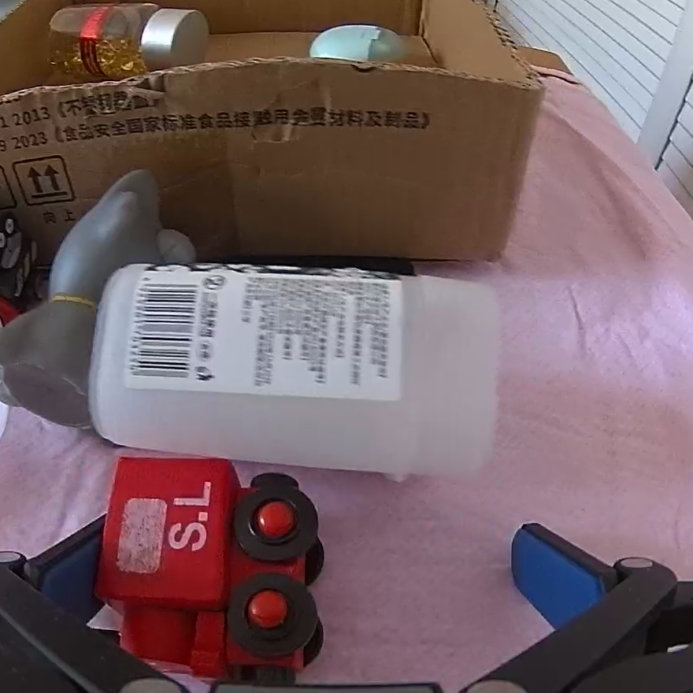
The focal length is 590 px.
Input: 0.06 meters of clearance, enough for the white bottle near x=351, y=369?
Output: Yes.
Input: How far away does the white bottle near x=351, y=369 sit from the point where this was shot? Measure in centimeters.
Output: 11 centimeters.
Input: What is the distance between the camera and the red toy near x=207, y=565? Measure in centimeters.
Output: 11 centimeters.
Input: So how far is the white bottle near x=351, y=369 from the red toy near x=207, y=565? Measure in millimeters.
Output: 47 millimeters.
